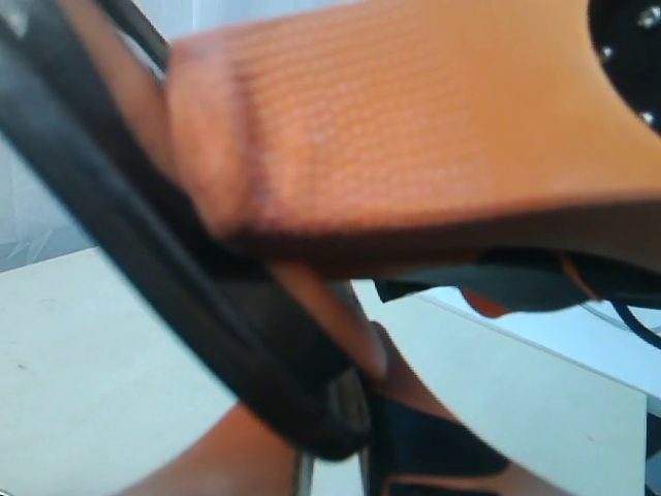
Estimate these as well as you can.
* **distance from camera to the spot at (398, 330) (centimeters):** 66
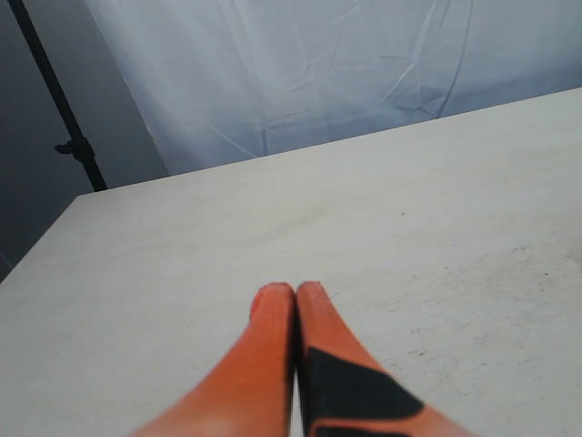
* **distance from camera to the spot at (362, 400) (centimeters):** 7
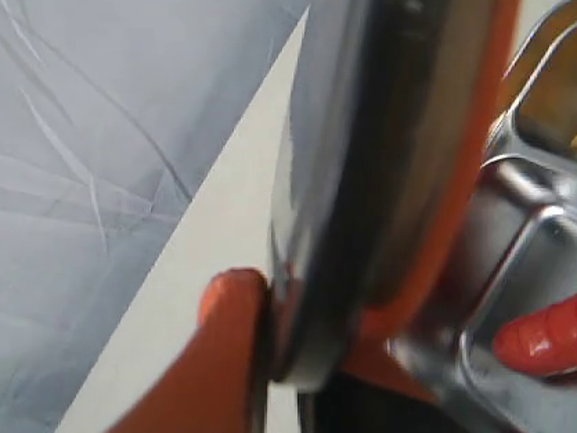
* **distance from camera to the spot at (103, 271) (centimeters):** 67
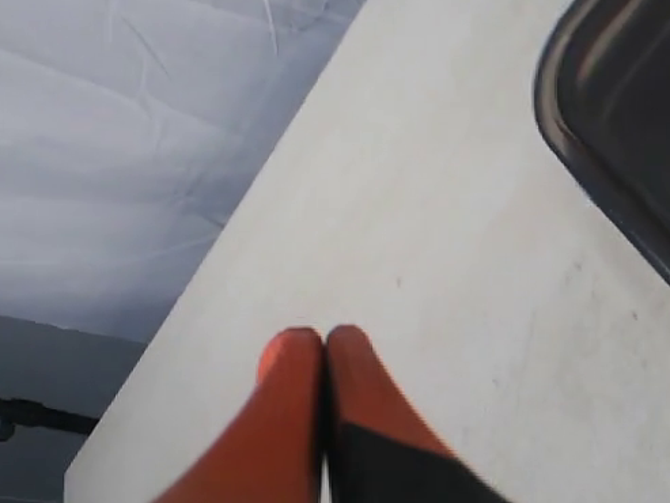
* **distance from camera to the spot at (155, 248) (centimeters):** 70
